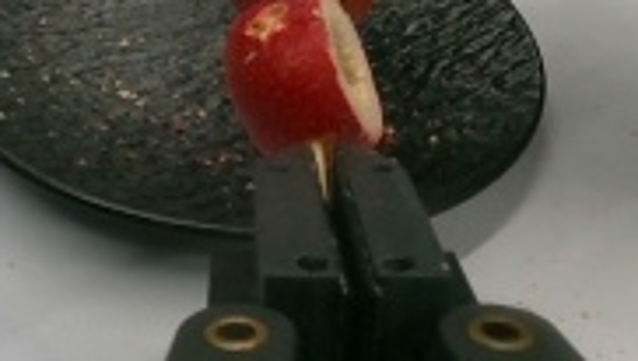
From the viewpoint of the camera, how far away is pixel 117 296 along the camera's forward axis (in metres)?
0.194

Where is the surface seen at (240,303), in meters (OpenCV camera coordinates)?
(-0.009, 0.014, 0.084)

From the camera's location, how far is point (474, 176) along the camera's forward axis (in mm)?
220

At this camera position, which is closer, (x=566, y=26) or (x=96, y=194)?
(x=96, y=194)

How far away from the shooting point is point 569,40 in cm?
32.8

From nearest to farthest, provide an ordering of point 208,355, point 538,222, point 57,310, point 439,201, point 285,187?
point 208,355, point 285,187, point 57,310, point 439,201, point 538,222

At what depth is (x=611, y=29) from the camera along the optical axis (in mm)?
341

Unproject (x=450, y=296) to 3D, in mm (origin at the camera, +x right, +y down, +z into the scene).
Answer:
(13, 12, 80)

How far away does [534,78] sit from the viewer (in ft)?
0.855

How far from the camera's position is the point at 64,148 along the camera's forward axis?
0.669 ft

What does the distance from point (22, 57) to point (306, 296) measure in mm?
189

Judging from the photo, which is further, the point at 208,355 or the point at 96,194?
the point at 96,194

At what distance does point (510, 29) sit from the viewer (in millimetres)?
283

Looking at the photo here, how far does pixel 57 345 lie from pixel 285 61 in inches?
3.76

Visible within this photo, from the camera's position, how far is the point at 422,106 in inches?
10.06

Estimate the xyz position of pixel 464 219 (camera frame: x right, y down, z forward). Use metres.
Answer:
(0.044, 0.012, 0.238)

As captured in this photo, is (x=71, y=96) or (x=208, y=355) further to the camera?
(x=71, y=96)

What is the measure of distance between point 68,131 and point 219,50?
71 mm

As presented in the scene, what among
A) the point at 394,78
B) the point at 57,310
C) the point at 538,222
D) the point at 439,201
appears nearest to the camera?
the point at 57,310

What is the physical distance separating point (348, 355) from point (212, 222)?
0.109m

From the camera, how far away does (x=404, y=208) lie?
9.4cm

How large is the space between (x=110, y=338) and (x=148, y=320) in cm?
1.1

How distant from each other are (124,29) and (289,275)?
0.206m
